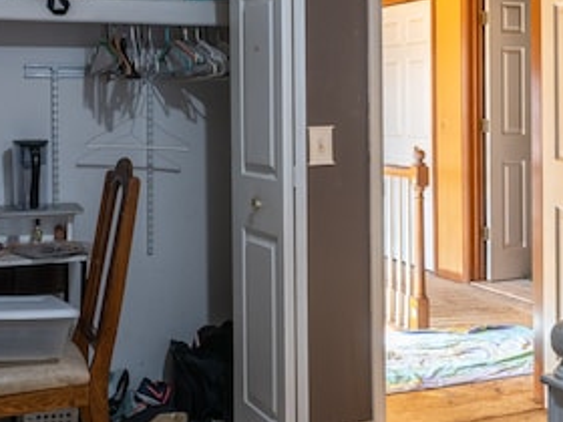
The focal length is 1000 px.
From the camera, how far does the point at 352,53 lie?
11.8 feet

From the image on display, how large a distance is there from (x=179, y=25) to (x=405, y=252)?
8.84 feet

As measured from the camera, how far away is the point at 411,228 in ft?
19.4

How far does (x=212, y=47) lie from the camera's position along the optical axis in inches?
144

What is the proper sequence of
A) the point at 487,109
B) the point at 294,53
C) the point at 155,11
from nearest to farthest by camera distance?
the point at 294,53 → the point at 155,11 → the point at 487,109

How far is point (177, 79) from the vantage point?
3677mm

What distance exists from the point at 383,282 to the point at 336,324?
234 mm

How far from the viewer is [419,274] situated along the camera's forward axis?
5507 millimetres

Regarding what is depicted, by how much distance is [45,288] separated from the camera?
12.1 feet

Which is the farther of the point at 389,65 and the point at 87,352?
the point at 389,65

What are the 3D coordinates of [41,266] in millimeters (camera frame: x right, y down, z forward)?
(-863, 197, 3652)

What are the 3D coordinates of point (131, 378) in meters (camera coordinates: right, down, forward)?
(-0.58, 0.65, 3.93)

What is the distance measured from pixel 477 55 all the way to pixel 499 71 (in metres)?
0.19

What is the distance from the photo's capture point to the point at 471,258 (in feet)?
21.9

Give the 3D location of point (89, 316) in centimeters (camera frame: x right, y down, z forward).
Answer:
(-61, 33, 321)

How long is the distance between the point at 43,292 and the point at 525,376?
7.13 ft

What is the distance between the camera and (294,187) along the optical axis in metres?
3.02

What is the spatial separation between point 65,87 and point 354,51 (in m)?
1.11

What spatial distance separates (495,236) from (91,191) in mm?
3548

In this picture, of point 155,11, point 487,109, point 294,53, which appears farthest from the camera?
point 487,109

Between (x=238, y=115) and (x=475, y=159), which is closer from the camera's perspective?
(x=238, y=115)

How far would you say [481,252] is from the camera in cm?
667

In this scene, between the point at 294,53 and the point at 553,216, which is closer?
the point at 294,53
